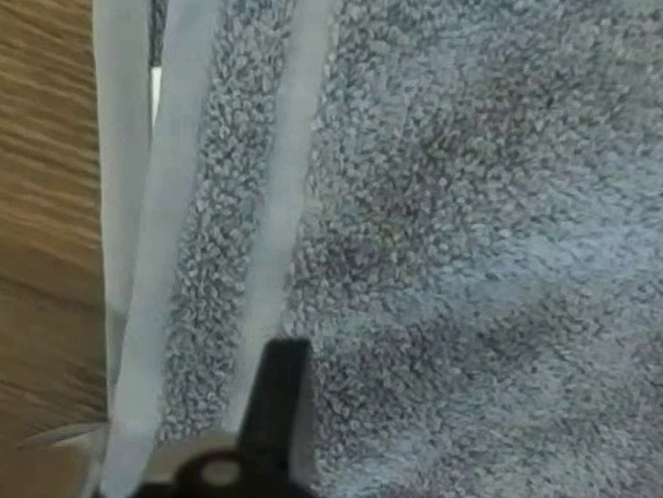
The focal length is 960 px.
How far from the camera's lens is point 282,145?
249mm

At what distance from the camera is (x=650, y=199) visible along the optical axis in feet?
0.81

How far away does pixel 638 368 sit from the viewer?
26.0cm

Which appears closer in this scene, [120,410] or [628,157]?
[628,157]

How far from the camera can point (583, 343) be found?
0.851ft

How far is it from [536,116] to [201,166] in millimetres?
87

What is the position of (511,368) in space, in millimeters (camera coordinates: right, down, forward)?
(50, 33, 263)

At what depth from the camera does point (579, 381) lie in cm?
26.3

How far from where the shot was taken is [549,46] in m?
0.23

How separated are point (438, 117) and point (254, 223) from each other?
0.06m

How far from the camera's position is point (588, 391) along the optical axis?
0.26m

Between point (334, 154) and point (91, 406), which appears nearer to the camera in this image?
point (334, 154)

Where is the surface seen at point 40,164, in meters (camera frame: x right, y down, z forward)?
(-0.078, -0.023, 0.271)

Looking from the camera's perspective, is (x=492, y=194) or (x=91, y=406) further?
(x=91, y=406)

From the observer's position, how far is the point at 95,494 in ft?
0.37

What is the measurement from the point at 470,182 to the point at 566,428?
3.02 inches

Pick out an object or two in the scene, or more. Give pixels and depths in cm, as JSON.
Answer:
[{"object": "towel", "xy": [547, 170], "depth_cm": 24.6}]
